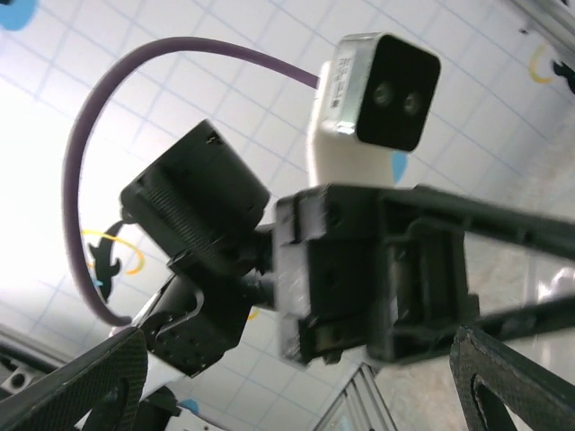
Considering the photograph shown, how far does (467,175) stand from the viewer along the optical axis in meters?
0.682

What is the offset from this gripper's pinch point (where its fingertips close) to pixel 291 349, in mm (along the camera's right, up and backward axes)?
(-2, -14, -34)

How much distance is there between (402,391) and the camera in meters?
0.594

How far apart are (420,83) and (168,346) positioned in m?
0.206

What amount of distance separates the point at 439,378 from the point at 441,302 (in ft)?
1.629

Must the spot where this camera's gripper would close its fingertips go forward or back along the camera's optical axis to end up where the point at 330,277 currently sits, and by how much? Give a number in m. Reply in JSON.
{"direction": "forward", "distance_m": 0.034}

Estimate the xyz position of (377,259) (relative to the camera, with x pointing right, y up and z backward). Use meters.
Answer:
(0.033, -0.017, -0.133)

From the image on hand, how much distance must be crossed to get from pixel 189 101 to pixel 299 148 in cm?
21.4

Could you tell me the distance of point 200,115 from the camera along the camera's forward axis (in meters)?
0.626

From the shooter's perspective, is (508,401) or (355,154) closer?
(508,401)

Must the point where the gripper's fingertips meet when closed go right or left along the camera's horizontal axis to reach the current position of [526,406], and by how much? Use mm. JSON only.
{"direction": "right", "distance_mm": 41}

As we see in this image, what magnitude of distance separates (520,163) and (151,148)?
706 mm

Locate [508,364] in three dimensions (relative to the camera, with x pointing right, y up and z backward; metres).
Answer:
(0.043, -0.030, -0.069)

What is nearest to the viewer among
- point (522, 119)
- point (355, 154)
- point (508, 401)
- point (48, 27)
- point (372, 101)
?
point (508, 401)

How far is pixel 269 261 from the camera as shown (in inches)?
7.55

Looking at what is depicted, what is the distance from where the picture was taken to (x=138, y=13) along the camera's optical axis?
1.928 feet

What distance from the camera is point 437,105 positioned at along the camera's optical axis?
0.654 metres

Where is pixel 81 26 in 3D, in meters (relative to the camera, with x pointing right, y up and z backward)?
(-0.352, 0.318, -0.583)

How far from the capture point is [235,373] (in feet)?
2.370

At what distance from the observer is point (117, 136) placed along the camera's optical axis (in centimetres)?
62.1

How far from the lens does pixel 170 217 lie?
0.590 ft

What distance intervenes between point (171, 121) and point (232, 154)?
1.592ft

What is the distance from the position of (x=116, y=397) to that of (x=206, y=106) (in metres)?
0.602

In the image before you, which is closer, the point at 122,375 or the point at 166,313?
the point at 122,375

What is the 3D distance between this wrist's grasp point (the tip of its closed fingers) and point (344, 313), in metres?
0.041

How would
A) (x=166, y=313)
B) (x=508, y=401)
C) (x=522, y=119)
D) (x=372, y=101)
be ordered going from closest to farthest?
(x=508, y=401)
(x=372, y=101)
(x=166, y=313)
(x=522, y=119)

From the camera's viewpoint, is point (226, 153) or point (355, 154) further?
point (226, 153)
